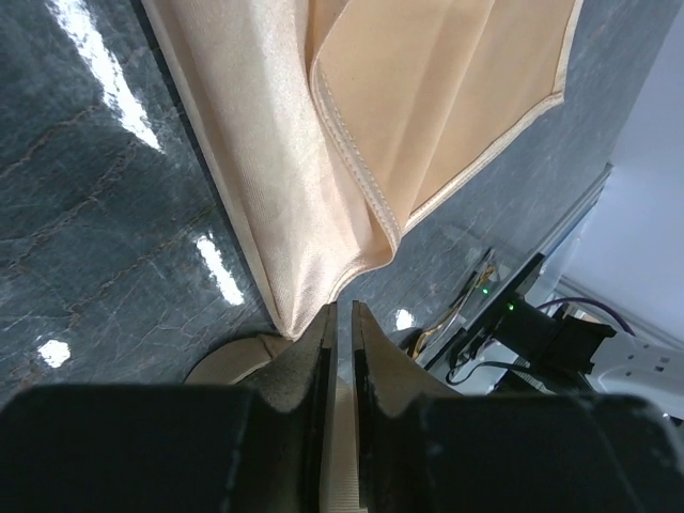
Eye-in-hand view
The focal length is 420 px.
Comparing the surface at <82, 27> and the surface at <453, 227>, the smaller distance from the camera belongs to the surface at <82, 27>.
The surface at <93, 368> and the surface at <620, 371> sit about 45.7 centimeters from each other.
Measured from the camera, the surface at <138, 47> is 9.6 centimeters away.
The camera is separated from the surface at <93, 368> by 13.4 centimeters.
